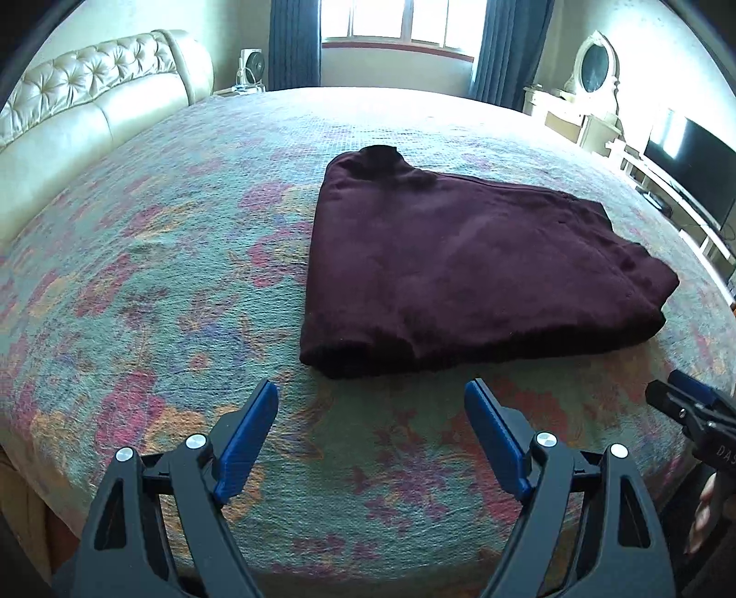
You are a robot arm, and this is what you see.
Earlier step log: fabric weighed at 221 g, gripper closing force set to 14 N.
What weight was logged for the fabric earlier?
221 g
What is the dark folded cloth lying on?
The patterned bedspread
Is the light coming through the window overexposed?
Yes, the window panes look washed out and nearly white.
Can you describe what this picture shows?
A dark maroon folded piece of fabric lies on a bed with a floral cover, with black and blue gripper jaws in the foreground and a window, blue curtains, a vanity mirror and a TV in the background.
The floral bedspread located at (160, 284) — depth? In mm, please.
180 mm
